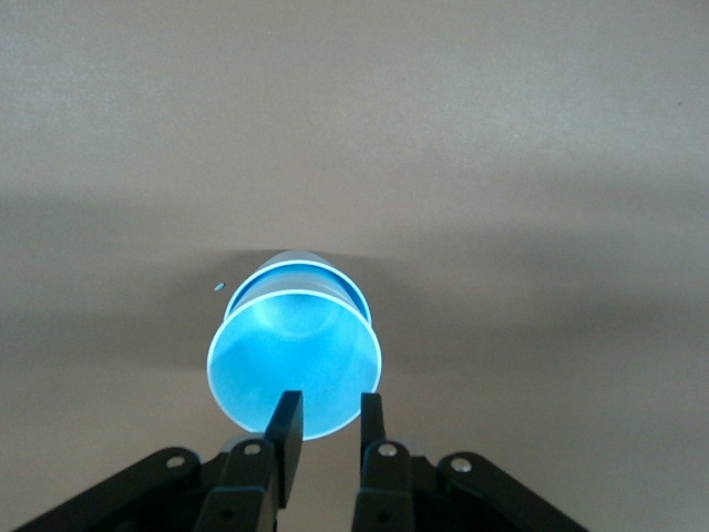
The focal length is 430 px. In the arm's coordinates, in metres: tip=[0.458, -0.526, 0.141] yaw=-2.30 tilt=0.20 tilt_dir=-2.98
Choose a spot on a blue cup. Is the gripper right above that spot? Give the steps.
Blue cup: at (296, 331)
Going straight down, the gripper lands at: (312, 319)
Error right in the picture ~ -0.013 m
Error up in the picture ~ -0.009 m
Picture right, in the arm's axes = (cos(yaw), sin(yaw)) = (cos(-2.30), sin(-2.30)) = (-0.666, -0.746)
Picture up, in the arm's axes = (-sin(yaw), cos(yaw)) = (0.746, -0.666)
Move = error right * picture right + error up * picture up = -0.013 * (-0.666, -0.746) + (-0.009) * (0.746, -0.666) = (0.002, 0.016) m
New position = tip + move = (0.458, -0.526) + (0.002, 0.016) = (0.460, -0.510) m
Length of the move = sqrt(0.002**2 + 0.016**2) = 0.016 m
Lined up (within 0.02 m)? 0.016 < 0.02, so yes
